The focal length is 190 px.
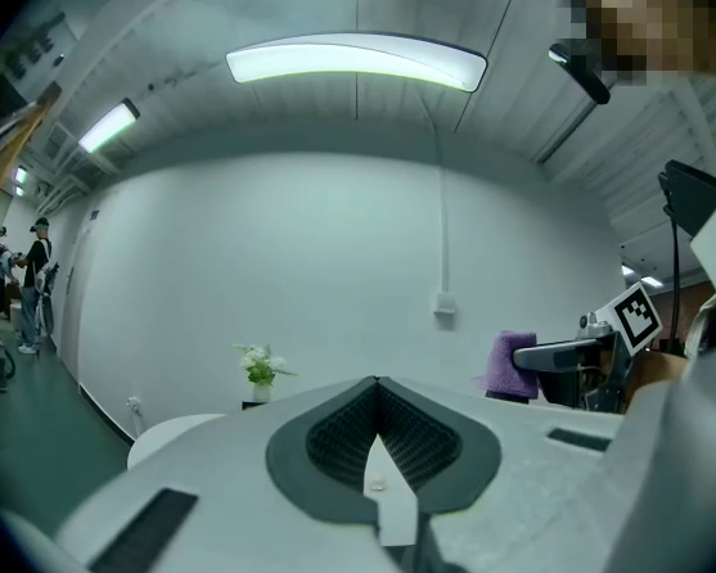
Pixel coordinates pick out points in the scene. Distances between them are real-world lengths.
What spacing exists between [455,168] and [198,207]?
1.612 meters

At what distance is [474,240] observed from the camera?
0.887 m

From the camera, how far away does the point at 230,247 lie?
0.925 meters

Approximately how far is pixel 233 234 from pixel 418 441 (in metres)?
1.170

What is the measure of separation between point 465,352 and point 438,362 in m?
0.138

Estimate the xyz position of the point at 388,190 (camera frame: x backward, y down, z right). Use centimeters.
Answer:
(-95.5, -50.7, 15.8)

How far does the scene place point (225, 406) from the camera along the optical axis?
2.488 feet

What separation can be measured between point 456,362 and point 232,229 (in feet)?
4.309

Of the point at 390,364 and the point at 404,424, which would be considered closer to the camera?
the point at 404,424

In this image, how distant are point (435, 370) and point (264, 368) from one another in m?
0.681

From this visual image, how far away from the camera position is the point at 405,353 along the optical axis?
2.588ft

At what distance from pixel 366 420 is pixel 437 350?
0.801 metres

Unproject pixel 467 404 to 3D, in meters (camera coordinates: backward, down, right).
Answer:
(-0.068, 0.050, 0.046)

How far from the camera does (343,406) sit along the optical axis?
0.248 ft

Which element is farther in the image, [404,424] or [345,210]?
[345,210]

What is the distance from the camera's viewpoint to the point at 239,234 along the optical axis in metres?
0.939

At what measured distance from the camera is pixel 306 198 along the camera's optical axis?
96.3 centimetres

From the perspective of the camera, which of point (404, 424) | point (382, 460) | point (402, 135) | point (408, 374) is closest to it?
point (404, 424)

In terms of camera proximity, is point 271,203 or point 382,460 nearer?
point 382,460

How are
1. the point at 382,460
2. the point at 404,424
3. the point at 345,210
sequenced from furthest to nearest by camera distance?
the point at 345,210
the point at 382,460
the point at 404,424

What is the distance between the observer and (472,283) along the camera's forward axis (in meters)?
0.843

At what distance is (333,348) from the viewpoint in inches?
31.65

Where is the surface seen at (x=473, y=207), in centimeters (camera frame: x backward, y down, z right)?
(-92.9, -44.2, 63.7)
